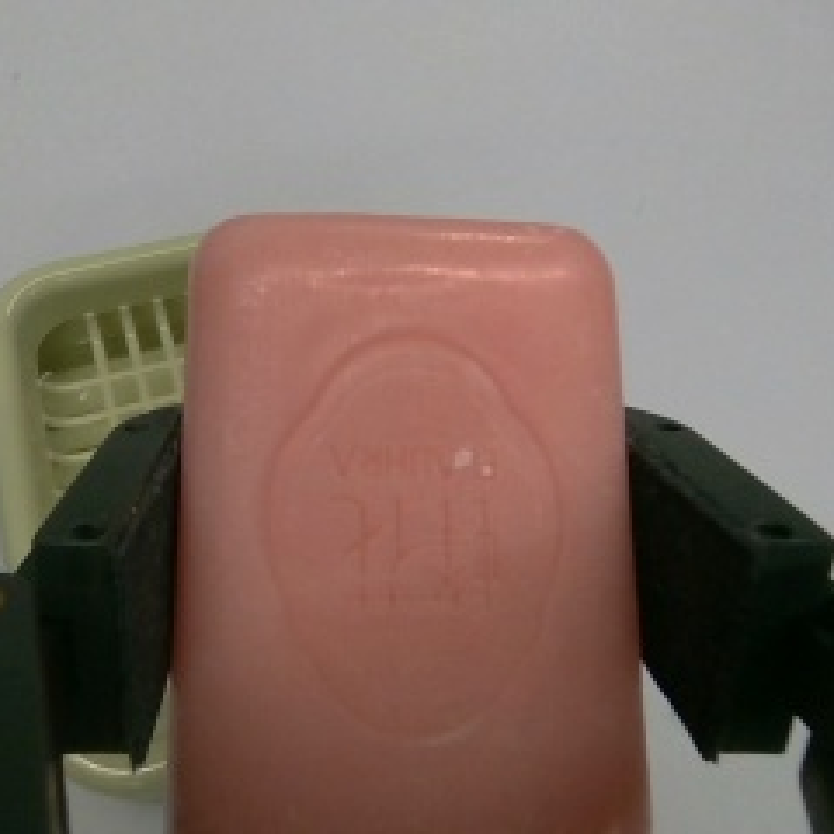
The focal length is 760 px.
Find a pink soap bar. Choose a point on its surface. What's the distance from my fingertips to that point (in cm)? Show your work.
Where the fingertips would meet: at (377, 467), depth ≈ 11.4 cm
Pink soap bar: at (408, 634), depth ≈ 7.7 cm
Forward = object depth - fingertip depth = 7.7 - 11.4 = -3.7 cm
Right of the fingertips ≈ 0.0 cm
Down from the fingertips ≈ 1.5 cm
Straight-line distance = sqrt(forward^2 + right^2 + down^2) = sqrt((-3.7)^2 + 0.0^2 + 1.5^2) = 4.0 cm
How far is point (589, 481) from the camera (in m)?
0.08
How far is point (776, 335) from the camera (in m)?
0.23
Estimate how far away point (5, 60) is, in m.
0.26
